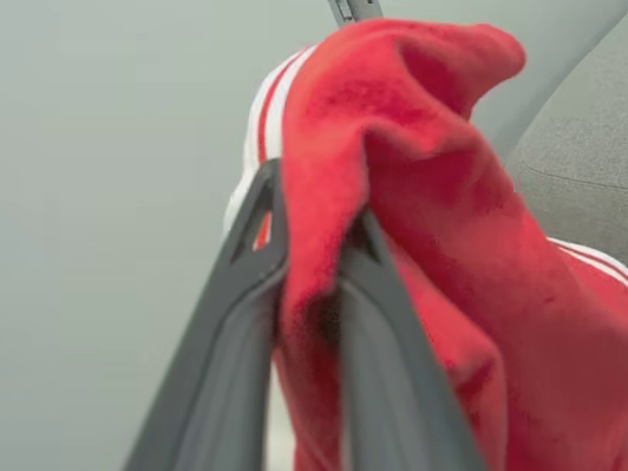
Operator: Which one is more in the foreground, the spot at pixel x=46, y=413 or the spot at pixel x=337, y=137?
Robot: spot at pixel x=337, y=137
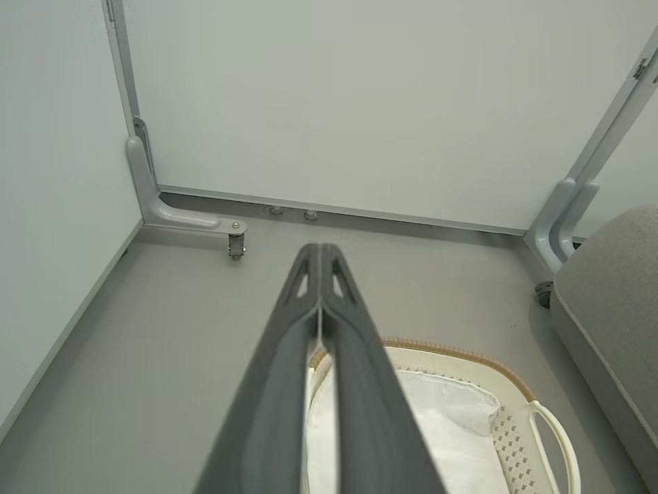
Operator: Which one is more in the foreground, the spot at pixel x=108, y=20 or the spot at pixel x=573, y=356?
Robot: spot at pixel x=108, y=20
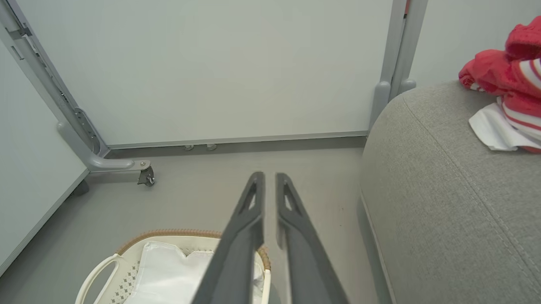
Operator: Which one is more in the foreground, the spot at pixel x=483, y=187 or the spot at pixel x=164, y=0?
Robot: spot at pixel x=483, y=187
